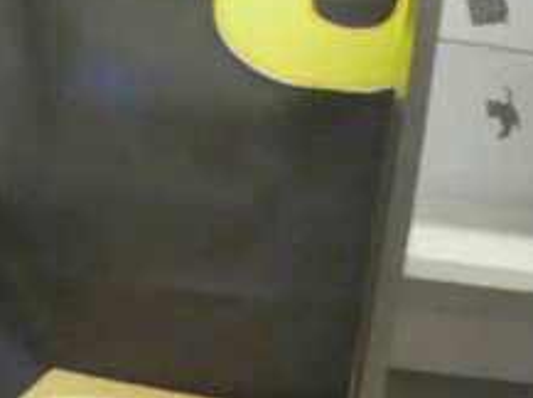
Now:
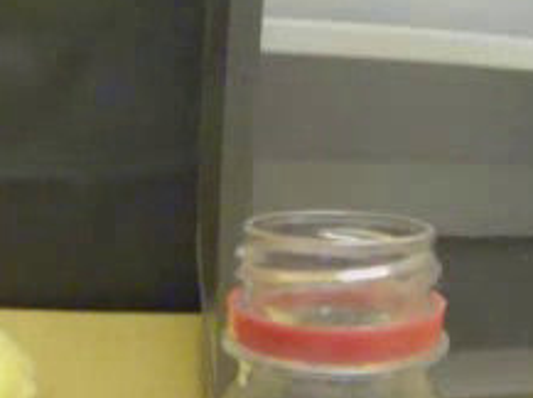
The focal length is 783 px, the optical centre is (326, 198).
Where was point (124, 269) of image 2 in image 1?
[293, 376]
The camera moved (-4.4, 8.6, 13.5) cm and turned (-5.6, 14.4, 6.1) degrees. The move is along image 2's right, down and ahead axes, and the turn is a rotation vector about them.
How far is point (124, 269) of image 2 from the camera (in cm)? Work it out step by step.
In image 1: (293, 376)
Lens distortion: too large to triangulate
Depth ≈ 79.7 cm
